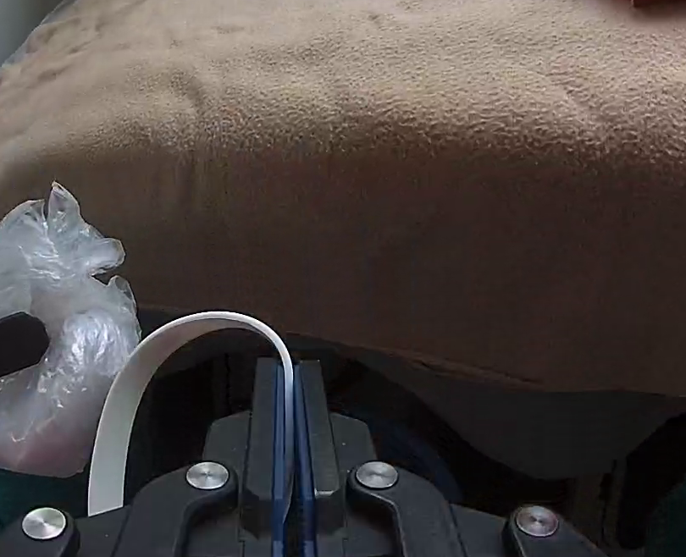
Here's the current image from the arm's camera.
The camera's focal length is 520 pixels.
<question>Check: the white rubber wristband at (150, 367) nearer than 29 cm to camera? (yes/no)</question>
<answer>Yes.</answer>
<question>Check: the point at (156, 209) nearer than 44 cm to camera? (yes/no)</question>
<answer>Yes.</answer>
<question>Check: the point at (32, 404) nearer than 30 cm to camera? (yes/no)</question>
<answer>Yes.</answer>
